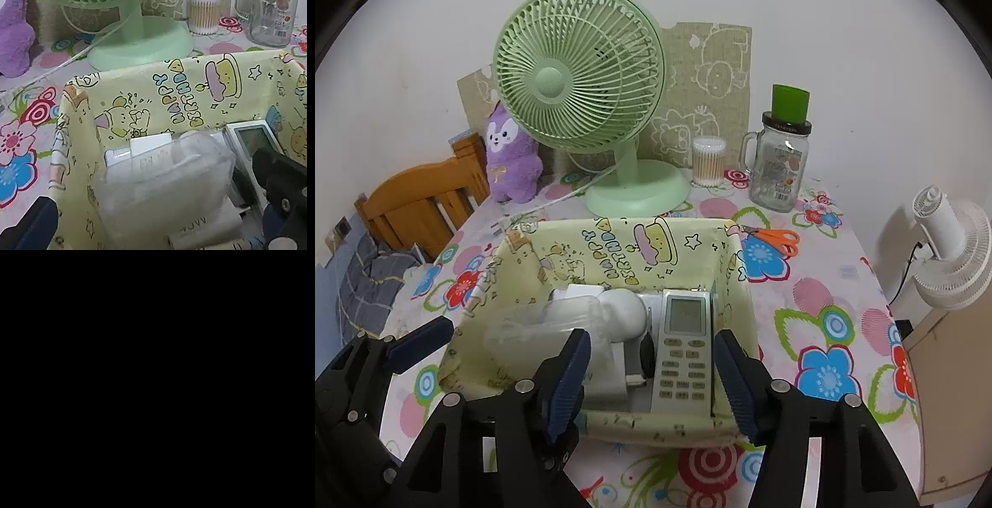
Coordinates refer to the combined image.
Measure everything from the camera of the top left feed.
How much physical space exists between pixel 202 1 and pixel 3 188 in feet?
1.300

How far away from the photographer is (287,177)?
8.9 cm

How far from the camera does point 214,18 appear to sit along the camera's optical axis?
1.394 ft

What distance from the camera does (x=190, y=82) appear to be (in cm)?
22.0

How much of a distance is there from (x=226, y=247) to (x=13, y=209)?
0.220 meters

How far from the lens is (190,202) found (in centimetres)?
16.2

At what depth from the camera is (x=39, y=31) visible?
1.552 ft

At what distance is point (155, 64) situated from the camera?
207 millimetres

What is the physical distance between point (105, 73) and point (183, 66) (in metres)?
0.063

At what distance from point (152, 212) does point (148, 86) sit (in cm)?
10.4

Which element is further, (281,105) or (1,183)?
(1,183)

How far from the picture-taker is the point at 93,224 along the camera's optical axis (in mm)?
164

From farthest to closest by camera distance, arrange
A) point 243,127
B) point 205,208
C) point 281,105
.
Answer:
point 243,127
point 281,105
point 205,208

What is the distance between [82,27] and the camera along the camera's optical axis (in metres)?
0.473

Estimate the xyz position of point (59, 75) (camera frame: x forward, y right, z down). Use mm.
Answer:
(393, -149, -79)

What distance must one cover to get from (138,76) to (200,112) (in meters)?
0.070

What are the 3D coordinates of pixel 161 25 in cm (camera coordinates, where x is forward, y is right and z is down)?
(42.7, 1.3, -16.9)

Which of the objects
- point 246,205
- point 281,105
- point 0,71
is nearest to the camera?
point 246,205

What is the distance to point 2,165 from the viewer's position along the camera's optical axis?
275 mm

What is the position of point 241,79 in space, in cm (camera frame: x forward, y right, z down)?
(22.3, 7.8, -4.0)

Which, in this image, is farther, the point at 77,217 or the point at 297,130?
the point at 297,130

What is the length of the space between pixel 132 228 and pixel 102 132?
0.111 metres

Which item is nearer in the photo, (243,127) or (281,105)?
(281,105)
